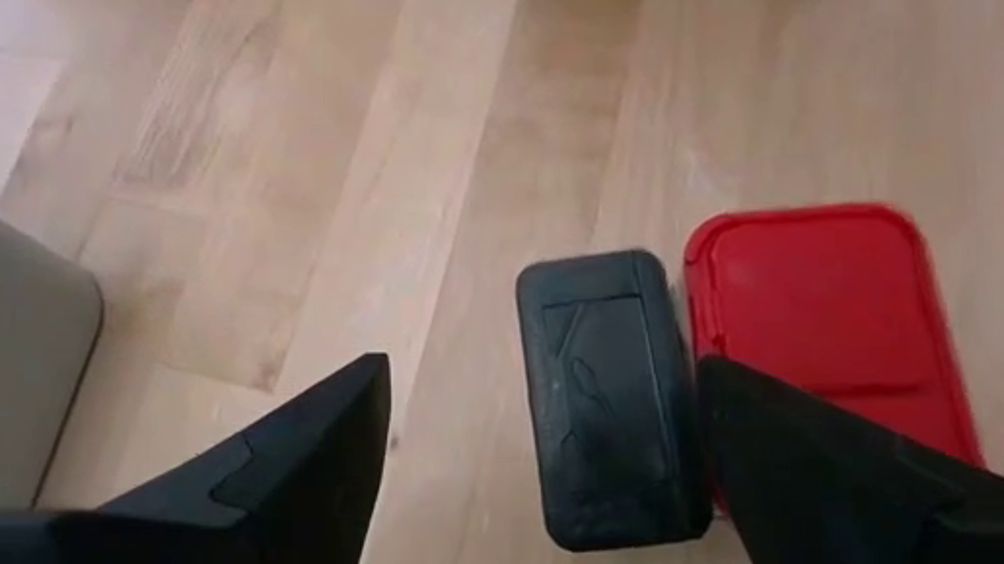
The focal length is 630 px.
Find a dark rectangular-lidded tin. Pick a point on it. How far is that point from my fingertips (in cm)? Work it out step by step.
Where the fingertips would meet: at (541, 392), depth ~ 11.0 cm
Dark rectangular-lidded tin: at (606, 393), depth ~ 12.1 cm
Forward = object depth - fingertip depth = 12.1 - 11.0 = 1.1 cm
Right of the fingertips ~ 1.3 cm
Down from the fingertips ~ 0.2 cm
Distance = sqrt(forward**2 + right**2 + down**2) = sqrt(1.1**2 + 1.3**2 + 0.2**2) = 1.7 cm
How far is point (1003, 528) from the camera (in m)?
0.053
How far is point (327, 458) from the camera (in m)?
0.076
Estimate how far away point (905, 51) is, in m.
0.224
